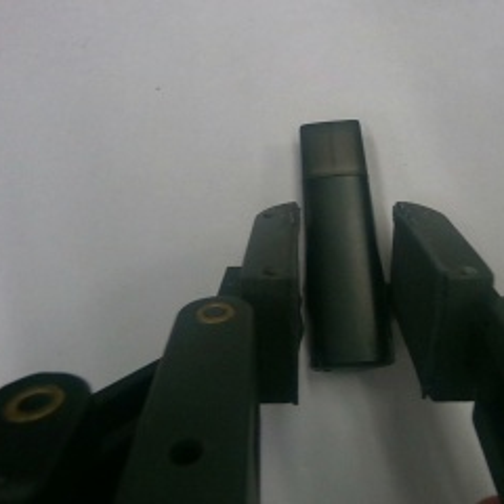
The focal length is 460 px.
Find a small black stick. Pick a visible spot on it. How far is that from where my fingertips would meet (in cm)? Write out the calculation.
Where the fingertips would meet: at (350, 278), depth ≈ 11.2 cm
Small black stick: at (345, 246), depth ≈ 9.7 cm
Forward = object depth - fingertip depth = 9.7 - 11.2 = -1.5 cm
Right of the fingertips ≈ -0.2 cm
Down from the fingertips ≈ -0.8 cm
Distance = √(forward² + right² + down²) = √((-1.5)² + (-0.2)² + (-0.8)²) = 1.7 cm
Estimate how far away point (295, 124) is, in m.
0.125
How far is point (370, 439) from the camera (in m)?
0.100
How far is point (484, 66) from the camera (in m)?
0.127
